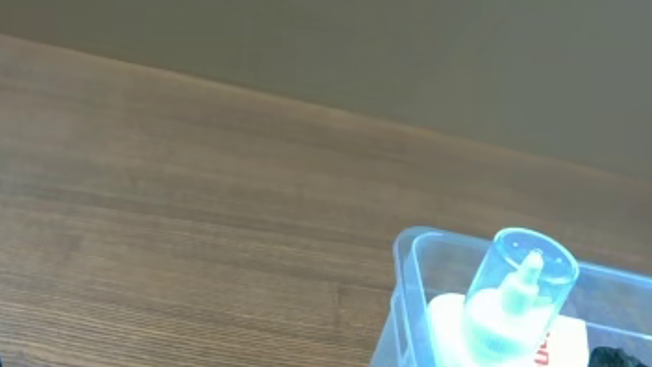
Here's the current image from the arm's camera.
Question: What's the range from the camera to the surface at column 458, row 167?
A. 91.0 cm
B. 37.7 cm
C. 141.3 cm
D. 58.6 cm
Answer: D. 58.6 cm

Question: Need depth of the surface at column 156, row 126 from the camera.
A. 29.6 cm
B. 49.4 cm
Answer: B. 49.4 cm

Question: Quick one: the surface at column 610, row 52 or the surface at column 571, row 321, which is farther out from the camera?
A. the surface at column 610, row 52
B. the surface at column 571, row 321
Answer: A. the surface at column 610, row 52

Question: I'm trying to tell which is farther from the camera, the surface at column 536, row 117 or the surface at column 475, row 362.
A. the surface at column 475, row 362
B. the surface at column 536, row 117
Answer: B. the surface at column 536, row 117

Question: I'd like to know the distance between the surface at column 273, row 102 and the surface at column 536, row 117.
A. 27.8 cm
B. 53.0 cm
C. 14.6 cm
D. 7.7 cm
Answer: A. 27.8 cm

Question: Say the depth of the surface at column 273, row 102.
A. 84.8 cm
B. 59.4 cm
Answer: B. 59.4 cm

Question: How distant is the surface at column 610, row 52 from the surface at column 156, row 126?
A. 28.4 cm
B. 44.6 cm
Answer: B. 44.6 cm

